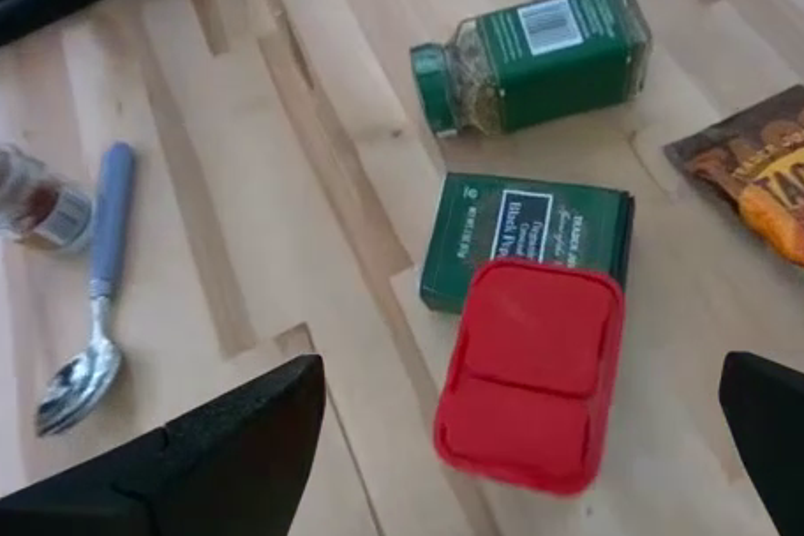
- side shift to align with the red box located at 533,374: Right 7 mm
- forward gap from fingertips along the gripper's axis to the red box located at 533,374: 46 mm
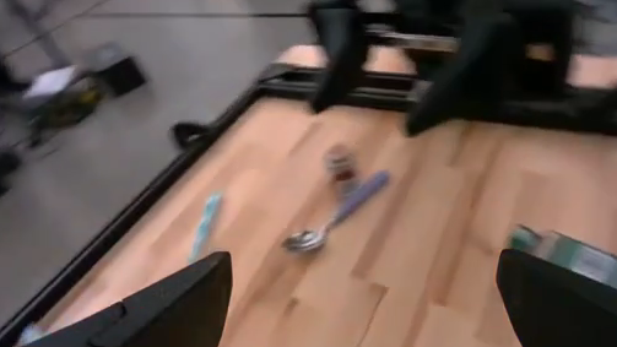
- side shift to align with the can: Right 196 mm
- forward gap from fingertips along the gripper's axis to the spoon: 352 mm
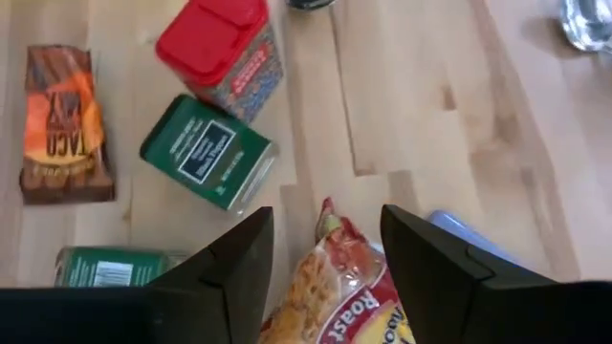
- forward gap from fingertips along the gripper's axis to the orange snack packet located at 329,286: 48 mm
